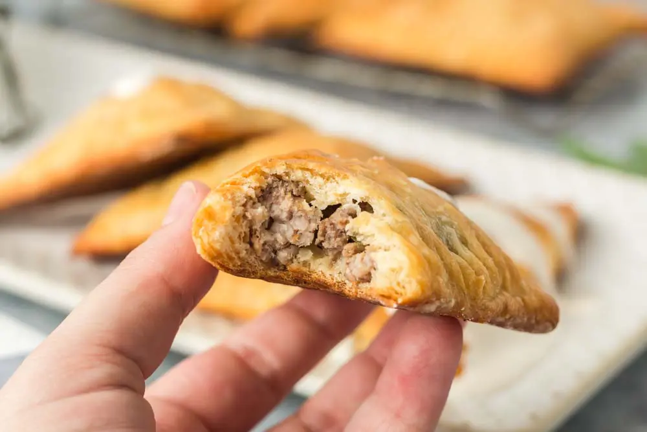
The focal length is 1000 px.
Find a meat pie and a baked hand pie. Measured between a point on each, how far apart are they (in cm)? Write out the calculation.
Meat pie: at (363, 241), depth ≈ 20.4 cm
Baked hand pie: at (212, 172), depth ≈ 34.7 cm
Offset in the image plane ≈ 5.1 cm
Depth offset = 34.7 − 20.4 = 14.3 cm
Distance = √(offset in the image plane² + depth offset²) = √(5.1² + 14.3²) = 15.2 cm
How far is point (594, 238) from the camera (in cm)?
36.1
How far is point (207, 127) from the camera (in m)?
0.350
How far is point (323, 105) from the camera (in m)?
0.443
